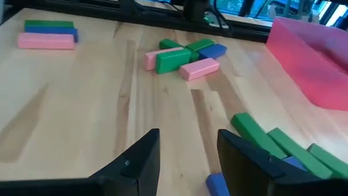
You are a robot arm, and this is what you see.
From the lens, the spot at 291,100 is about 34 cm away.
Between the small blue block seen at 217,186 and the pink tray seen at 328,68, the one that comes first in depth is the small blue block.
The camera is separated from the spot at 29,46 by 31 cm.
Of the two, the spot at 140,105 and the spot at 207,18, the farther is the spot at 207,18.
The distance from the camera to the spot at 131,100 comes out to 27 cm.
